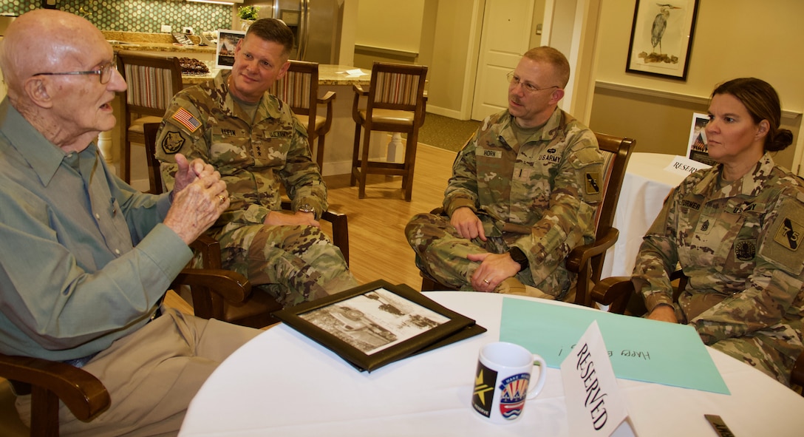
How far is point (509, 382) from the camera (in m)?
1.118
